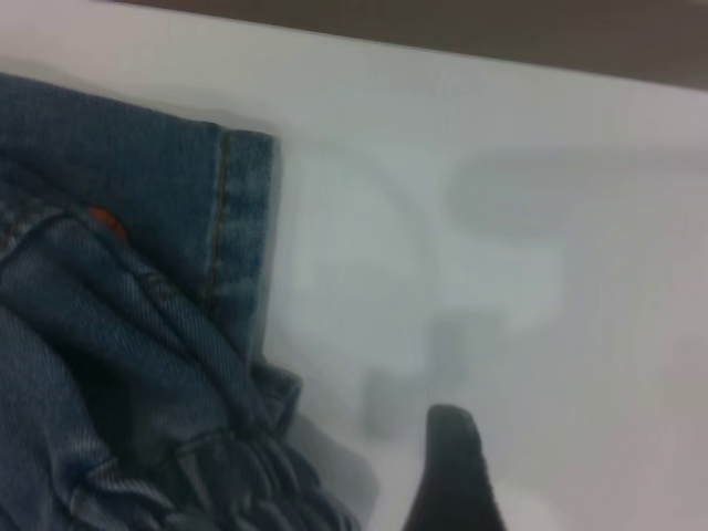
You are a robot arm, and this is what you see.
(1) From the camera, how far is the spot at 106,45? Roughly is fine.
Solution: 257 mm
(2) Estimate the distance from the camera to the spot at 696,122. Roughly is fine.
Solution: 246 mm
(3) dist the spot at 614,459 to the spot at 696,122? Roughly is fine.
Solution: 125 mm
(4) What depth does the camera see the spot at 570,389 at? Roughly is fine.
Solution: 243 mm
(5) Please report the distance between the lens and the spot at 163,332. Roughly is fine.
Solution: 230 mm
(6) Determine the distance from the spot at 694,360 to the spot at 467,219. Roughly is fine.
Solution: 94 mm
